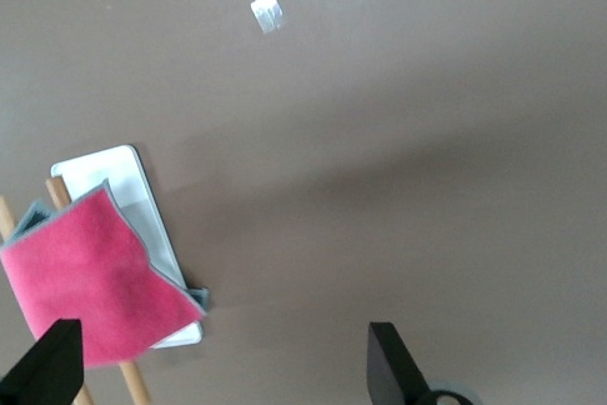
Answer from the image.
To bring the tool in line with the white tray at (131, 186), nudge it left.
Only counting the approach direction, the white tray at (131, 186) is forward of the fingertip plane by 36.0 centimeters.
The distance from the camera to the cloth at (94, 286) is 43.8 centimeters.
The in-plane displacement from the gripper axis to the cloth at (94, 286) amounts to 13.8 centimeters left and 8.8 centimeters down.
